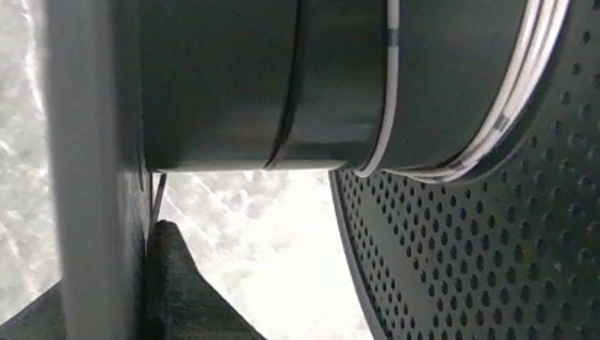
Please tell me the depth of the surface at column 45, row 263 as seen from the camera.
[A] 40 cm
[B] 65 cm
[C] 25 cm
[D] 105 cm
[A]
Which is closer to where the photo was taken from, the surface at column 25, row 157 or the surface at column 422, row 311?
[A] the surface at column 422, row 311
[B] the surface at column 25, row 157
[A]
Who is nearer to the camera, the surface at column 173, row 257 or the surface at column 7, row 105?
[A] the surface at column 7, row 105
[B] the surface at column 173, row 257
[B]
At what distance from the camera does the surface at column 164, row 268 appear?
[A] 7 cm
[B] 17 cm
[C] 11 cm
[C]
I want to know how far the surface at column 297, row 297 is from the camera.
[A] 21 cm
[B] 39 cm
[C] 6 cm
[D] 11 cm
[B]
